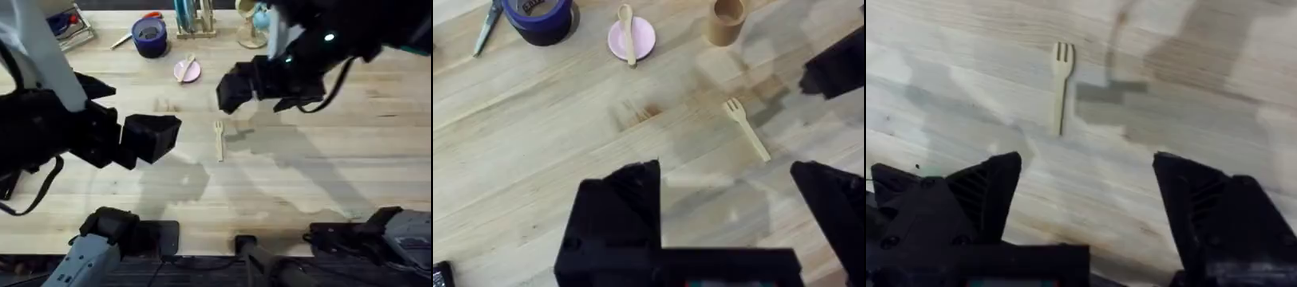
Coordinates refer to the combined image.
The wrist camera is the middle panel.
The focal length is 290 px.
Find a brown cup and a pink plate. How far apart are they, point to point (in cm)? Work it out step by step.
Brown cup: at (724, 20), depth ~ 47.1 cm
Pink plate: at (640, 40), depth ~ 48.6 cm
Difference across the image ~ 13.9 cm
Depth difference = 48.6 - 47.1 = 1.5 cm
Straight-line distance = sqrt(difference across the image**2 + depth difference**2) = sqrt(13.9**2 + 1.5**2) = 14.0 cm
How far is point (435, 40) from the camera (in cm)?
50.1
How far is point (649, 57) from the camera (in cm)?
48.7
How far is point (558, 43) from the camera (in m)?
0.495
